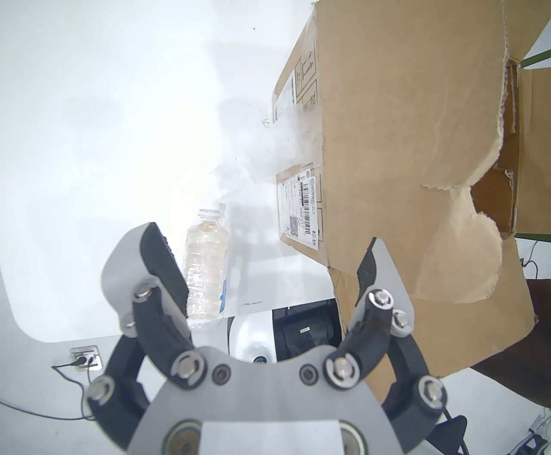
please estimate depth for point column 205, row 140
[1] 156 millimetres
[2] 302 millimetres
2
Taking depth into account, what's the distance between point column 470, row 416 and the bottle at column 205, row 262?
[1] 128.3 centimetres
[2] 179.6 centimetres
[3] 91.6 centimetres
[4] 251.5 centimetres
4
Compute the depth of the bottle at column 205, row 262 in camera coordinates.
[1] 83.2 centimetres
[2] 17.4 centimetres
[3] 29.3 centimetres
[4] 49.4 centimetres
3
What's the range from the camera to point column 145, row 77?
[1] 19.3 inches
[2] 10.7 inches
2
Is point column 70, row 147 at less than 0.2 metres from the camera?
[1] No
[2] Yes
1
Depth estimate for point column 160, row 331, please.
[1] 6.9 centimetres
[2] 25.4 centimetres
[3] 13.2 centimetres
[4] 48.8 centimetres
1
